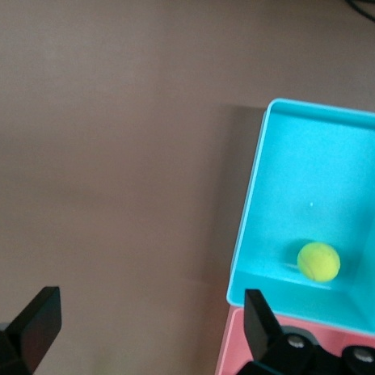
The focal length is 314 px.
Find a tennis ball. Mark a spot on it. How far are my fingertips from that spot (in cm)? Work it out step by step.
Where the fingertips would meet: pixel (155, 296), depth ≈ 16.4 cm
Tennis ball: pixel (317, 260), depth ≈ 50.6 cm
Ahead = object depth - fingertip depth = 50.6 - 16.4 = 34.2 cm
Right of the fingertips ≈ 24.2 cm
Down from the fingertips ≈ 6.8 cm
Straight-line distance = √(ahead² + right² + down²) = √(34.2² + 24.2² + 6.8²) = 42.4 cm
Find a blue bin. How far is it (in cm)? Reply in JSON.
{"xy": [260, 199], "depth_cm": 55.1}
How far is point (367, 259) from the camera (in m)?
0.535
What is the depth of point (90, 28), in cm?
52.9
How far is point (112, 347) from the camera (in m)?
0.652
